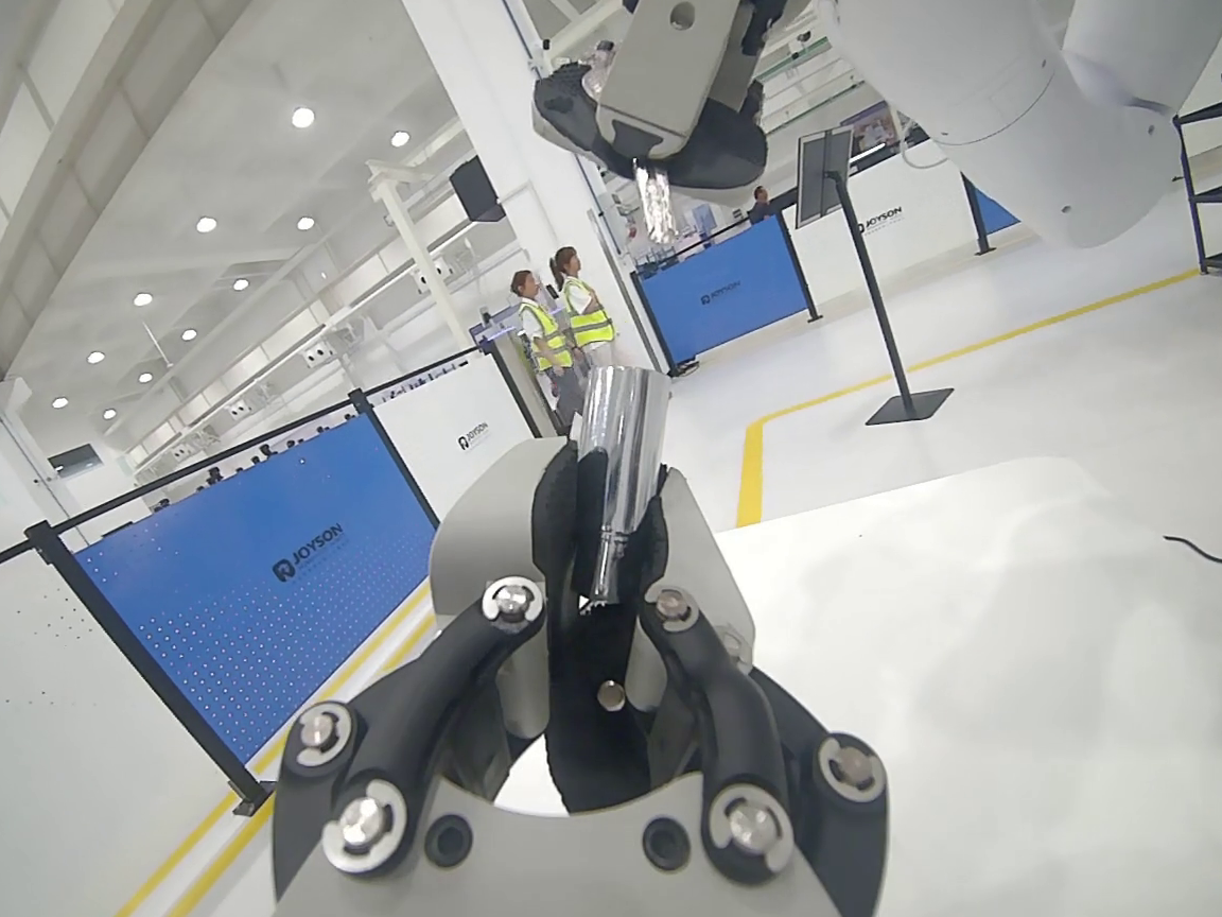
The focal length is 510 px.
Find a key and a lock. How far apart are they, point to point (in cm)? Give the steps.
Key: at (661, 209), depth ≈ 11.2 cm
Lock: at (622, 444), depth ≈ 11.4 cm
Difference in the image plane ≈ 5.3 cm
Depth difference = 11.4 - 11.2 = 0.2 cm
Distance = √(difference in the image plane² + depth difference²) = √(5.3² + 0.2²) = 5.3 cm
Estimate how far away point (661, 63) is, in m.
0.104
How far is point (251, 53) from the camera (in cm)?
366.6
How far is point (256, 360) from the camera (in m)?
5.747
